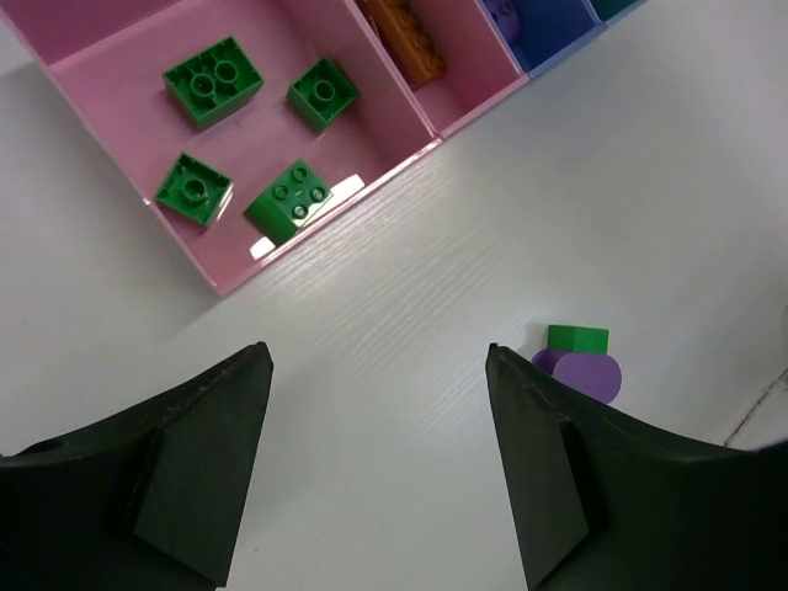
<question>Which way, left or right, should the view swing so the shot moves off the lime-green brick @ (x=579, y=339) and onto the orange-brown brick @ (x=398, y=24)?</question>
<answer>left</answer>
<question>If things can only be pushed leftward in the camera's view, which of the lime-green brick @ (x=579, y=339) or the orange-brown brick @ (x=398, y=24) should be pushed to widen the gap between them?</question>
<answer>the orange-brown brick</answer>
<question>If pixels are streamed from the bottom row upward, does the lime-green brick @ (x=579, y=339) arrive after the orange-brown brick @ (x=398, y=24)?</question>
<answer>no</answer>
